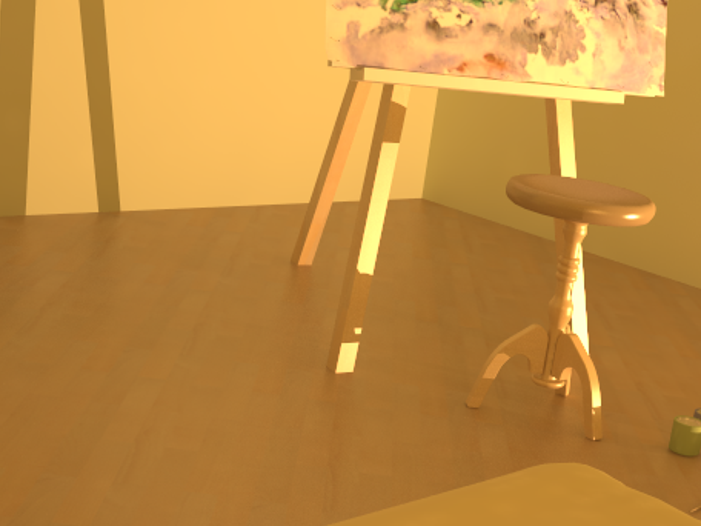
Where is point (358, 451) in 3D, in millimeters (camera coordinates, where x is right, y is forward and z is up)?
(19, 2858, -394)

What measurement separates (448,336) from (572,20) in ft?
3.04

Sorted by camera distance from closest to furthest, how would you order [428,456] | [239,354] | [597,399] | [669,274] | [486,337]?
[428,456], [597,399], [239,354], [486,337], [669,274]

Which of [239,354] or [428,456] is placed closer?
[428,456]

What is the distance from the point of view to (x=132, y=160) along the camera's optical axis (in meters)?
4.73

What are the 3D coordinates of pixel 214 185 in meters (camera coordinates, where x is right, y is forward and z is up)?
(-0.49, 5.00, 0.28)

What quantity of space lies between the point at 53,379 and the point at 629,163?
2665mm

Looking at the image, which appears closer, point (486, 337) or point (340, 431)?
point (340, 431)

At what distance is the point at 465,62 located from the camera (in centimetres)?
338

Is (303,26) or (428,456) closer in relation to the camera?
(428,456)

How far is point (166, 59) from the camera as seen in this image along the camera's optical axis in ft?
15.5

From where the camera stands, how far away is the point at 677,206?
487cm

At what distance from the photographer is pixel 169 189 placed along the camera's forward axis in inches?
192

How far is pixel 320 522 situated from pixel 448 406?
0.78 metres

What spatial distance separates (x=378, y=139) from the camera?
11.0 feet

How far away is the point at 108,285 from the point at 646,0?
1.67 meters

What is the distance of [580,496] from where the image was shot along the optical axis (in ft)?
5.39

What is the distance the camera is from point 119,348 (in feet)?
10.9

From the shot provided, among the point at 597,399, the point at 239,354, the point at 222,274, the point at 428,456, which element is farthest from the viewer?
the point at 222,274

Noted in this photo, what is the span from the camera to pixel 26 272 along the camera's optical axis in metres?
3.84

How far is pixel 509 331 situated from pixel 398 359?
53 cm

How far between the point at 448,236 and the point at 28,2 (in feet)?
5.67

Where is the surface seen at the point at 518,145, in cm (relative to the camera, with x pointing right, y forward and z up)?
(67, 539, 47)
